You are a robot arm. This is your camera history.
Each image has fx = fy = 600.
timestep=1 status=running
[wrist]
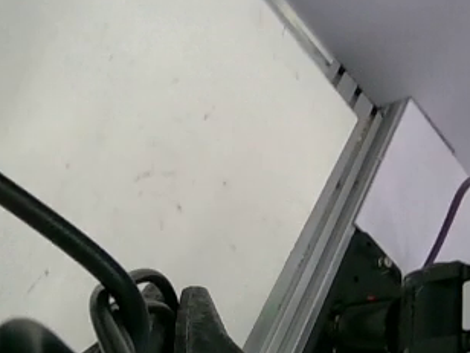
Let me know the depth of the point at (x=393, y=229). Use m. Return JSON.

{"value_m": 0.589}

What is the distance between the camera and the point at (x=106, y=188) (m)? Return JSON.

{"value_m": 0.395}

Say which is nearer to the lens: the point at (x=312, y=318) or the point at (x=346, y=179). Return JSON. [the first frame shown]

{"value": "point at (x=312, y=318)"}

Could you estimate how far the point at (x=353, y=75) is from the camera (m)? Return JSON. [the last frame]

{"value_m": 0.669}

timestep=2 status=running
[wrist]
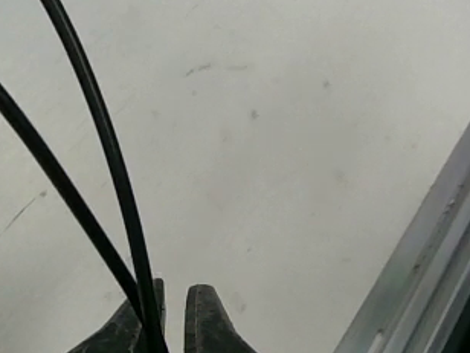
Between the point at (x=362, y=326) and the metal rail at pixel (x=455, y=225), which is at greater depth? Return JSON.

{"value": "metal rail at pixel (x=455, y=225)"}

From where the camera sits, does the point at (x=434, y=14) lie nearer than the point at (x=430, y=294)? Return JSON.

{"value": false}

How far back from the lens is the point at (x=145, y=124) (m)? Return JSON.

{"value_m": 0.280}

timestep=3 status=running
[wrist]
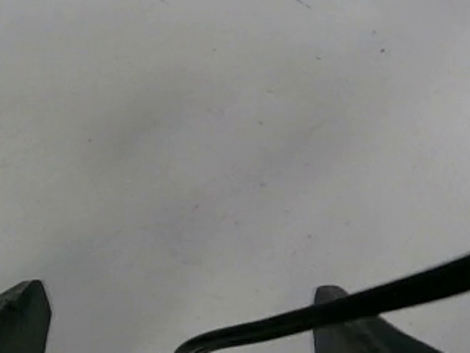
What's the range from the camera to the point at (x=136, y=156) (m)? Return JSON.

{"value_m": 0.312}

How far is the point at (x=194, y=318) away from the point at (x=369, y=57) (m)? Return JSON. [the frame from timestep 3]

{"value_m": 0.243}

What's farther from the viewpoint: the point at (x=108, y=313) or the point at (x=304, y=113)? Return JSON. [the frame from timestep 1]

{"value": "point at (x=304, y=113)"}

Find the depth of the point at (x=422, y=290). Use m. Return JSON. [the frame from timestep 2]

{"value_m": 0.328}

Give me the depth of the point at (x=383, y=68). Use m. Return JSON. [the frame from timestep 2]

{"value_m": 0.354}

